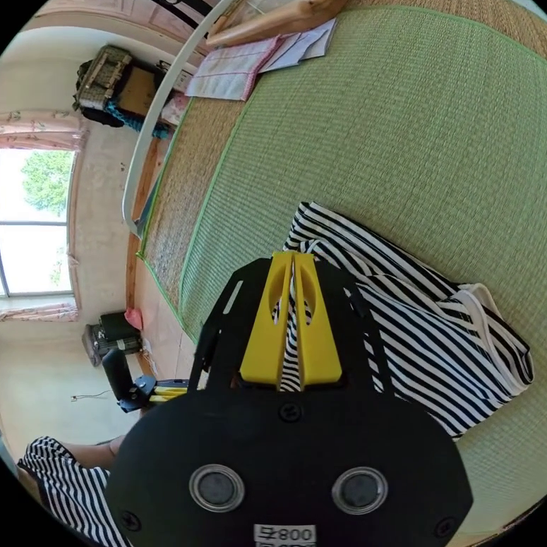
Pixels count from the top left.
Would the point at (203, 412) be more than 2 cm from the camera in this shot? Yes
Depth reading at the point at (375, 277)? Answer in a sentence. The distance from the camera to the point at (375, 277) comes out to 20.4 cm.
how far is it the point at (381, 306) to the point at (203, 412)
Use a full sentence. The distance of the point at (381, 306) from the point at (203, 412) is about 21.4 cm.
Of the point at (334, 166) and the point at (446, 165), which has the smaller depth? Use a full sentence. From the camera's viewpoint, the closer of the point at (334, 166) and the point at (446, 165) is the point at (446, 165).
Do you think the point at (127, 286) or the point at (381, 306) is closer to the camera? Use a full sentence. The nearer to the camera, of the point at (127, 286) and the point at (381, 306), is the point at (381, 306).
